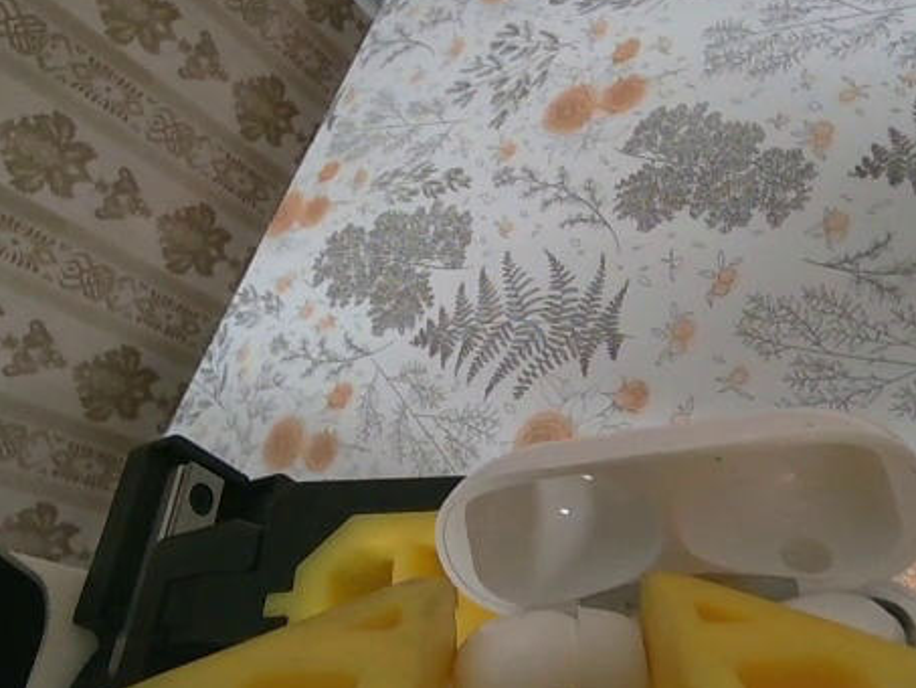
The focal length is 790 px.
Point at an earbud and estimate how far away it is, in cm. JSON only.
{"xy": [870, 614], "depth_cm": 9.3}
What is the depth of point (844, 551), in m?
0.094
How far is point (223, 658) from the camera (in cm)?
7.1
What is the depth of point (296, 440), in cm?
54.7
